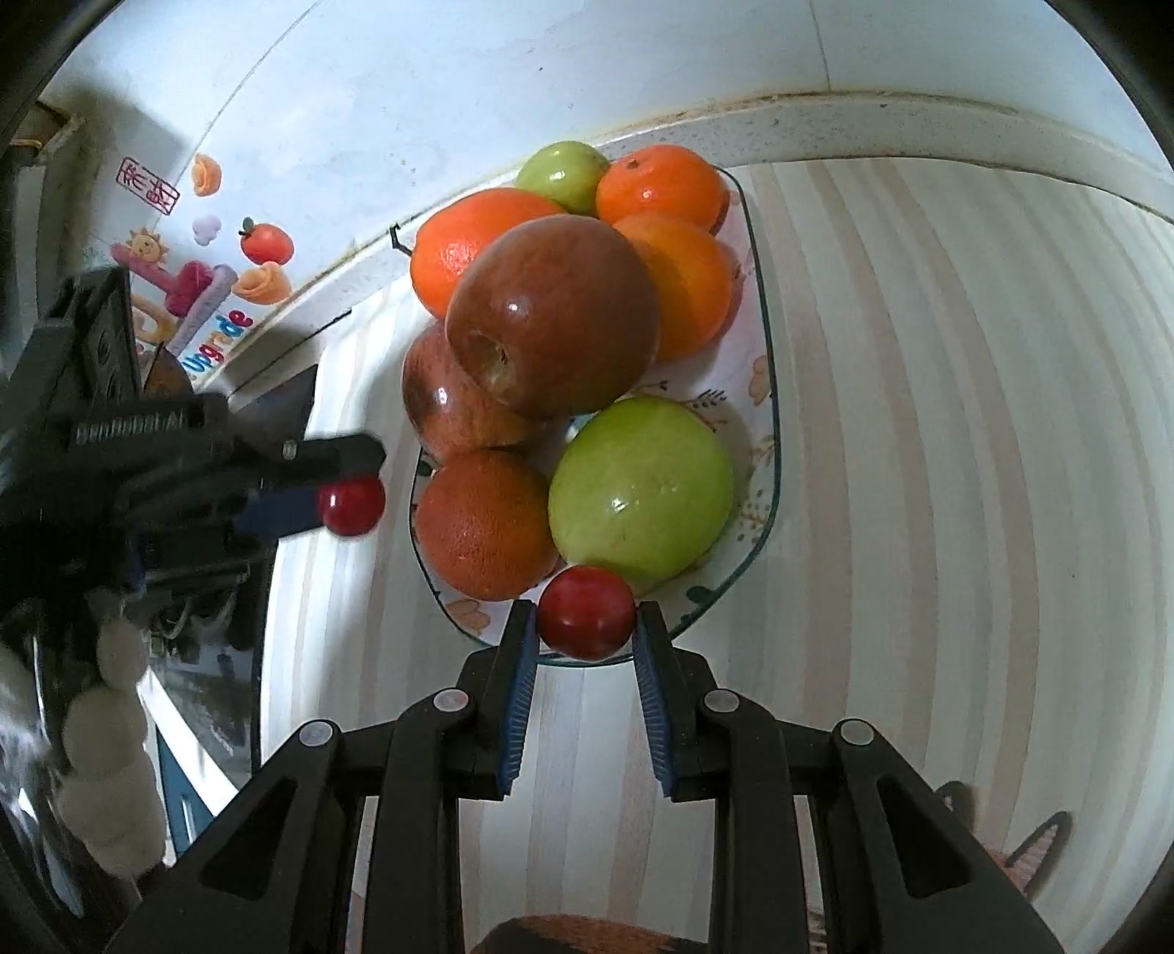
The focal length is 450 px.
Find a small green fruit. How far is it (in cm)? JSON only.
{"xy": [564, 175], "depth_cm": 19.2}
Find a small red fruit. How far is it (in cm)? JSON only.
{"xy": [587, 616], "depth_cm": 11.1}
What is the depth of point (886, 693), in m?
0.120
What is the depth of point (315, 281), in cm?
34.0
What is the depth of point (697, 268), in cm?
14.4
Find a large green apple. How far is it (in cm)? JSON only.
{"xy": [642, 488], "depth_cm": 12.3}
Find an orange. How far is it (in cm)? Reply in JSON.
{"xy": [484, 535], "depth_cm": 14.5}
